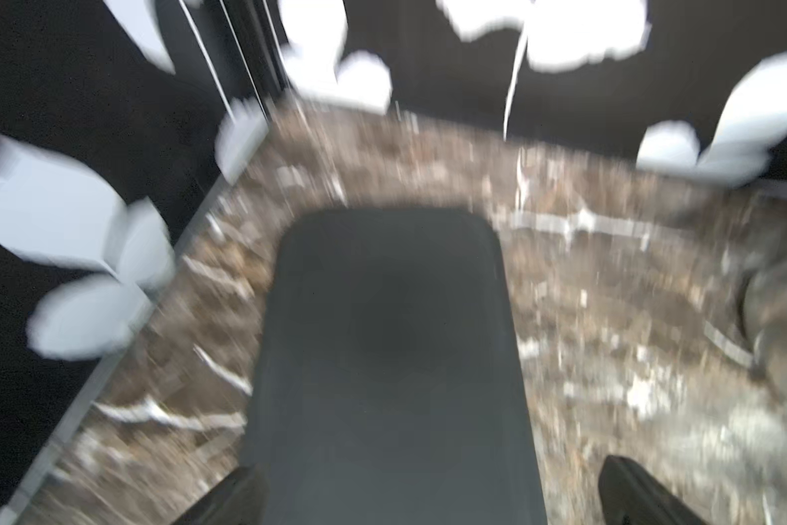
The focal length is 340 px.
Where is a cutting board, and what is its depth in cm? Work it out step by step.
Location: (392, 336)
Edge pixels: (249, 401), (526, 401)
Apparent size = 526 − 249 = 277 px
Physical size ≈ 20.7 cm
Depth = focal length × physical size ÷ apparent size = 340 × 20.7 ÷ 277 = 25.4 cm
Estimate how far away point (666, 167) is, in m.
0.380
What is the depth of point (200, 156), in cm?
34.7
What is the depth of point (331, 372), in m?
0.259
